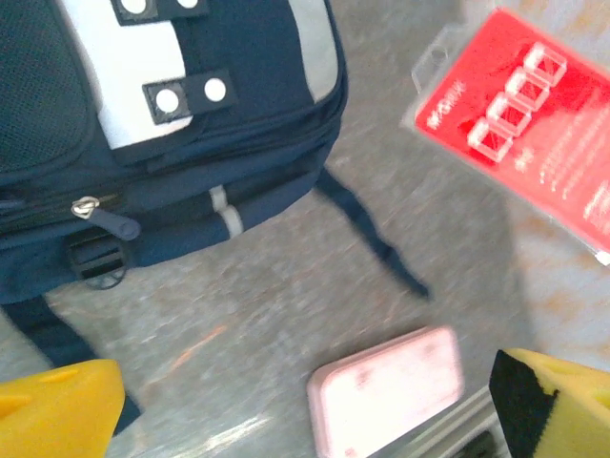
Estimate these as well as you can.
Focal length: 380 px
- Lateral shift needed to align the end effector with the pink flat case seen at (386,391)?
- Right: 0.083 m.
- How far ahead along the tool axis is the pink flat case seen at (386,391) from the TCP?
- 0.201 m.
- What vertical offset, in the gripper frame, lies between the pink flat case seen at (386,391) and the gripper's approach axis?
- Down: 0.239 m.
